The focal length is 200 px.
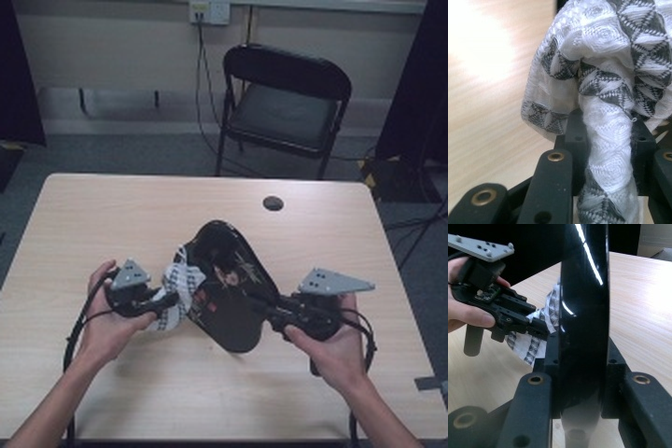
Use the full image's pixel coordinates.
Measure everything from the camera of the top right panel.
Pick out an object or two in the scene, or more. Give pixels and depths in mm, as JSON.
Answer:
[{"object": "bunched cloth", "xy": [617, 70], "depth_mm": 76}]

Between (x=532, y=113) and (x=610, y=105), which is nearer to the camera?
(x=610, y=105)

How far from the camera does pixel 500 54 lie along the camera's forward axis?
0.806ft

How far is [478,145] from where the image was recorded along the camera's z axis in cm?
16.7

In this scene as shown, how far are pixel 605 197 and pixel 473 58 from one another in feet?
0.730

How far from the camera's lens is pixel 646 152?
0.075 meters

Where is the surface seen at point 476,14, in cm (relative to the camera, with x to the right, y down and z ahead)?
(-11.8, -14.0, 30.3)

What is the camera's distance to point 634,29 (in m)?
0.066

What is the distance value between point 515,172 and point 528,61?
134mm

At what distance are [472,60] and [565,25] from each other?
18.6 cm

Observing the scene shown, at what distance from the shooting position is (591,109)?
79 mm

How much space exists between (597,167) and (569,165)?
0.039ft

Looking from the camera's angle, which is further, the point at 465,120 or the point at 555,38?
the point at 465,120

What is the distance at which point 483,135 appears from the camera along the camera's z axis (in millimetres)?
173

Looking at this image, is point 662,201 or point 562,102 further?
point 562,102

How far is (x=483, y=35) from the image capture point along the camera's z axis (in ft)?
0.883

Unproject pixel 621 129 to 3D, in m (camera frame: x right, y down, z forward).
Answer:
(0.023, 0.006, 0.074)

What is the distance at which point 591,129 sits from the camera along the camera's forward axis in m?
0.079
